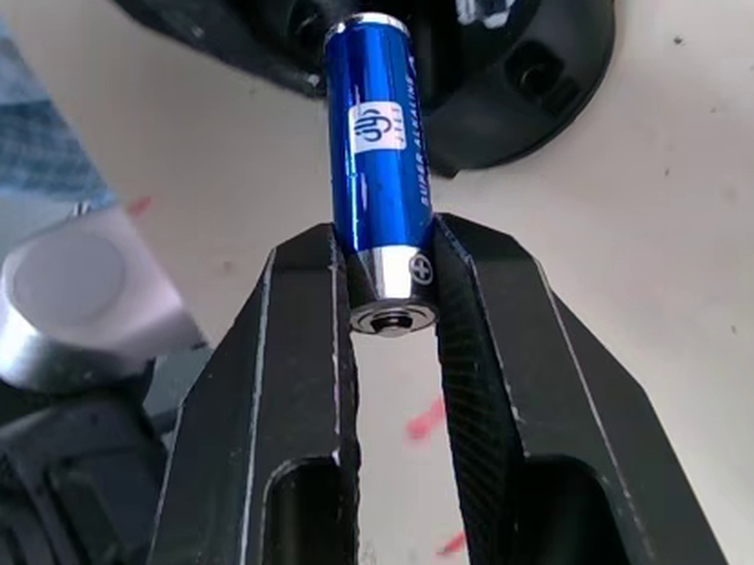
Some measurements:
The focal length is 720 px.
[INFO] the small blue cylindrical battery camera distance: 10 centimeters
